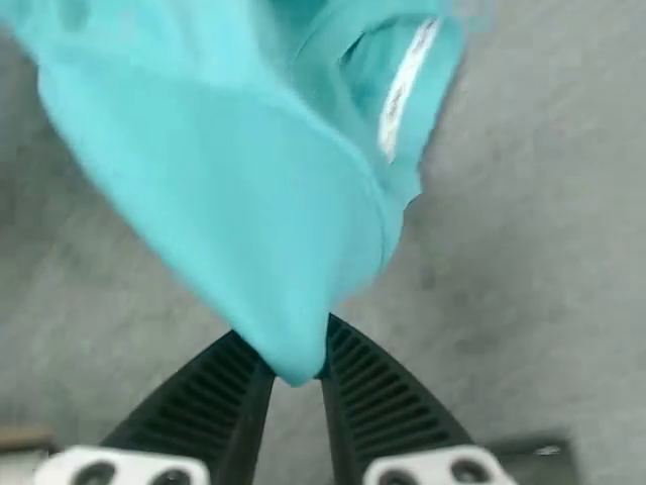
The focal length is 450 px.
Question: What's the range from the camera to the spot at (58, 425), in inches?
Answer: ~10.3 inches.

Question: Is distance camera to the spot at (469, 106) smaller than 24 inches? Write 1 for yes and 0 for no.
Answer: 1

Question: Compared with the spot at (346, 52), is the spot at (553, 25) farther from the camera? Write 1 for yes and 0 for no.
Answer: 1

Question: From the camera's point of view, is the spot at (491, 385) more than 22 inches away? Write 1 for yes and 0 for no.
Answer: 0

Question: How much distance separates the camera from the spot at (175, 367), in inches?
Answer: ~10.6 inches.

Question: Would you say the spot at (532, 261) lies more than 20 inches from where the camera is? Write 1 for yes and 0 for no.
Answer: 0

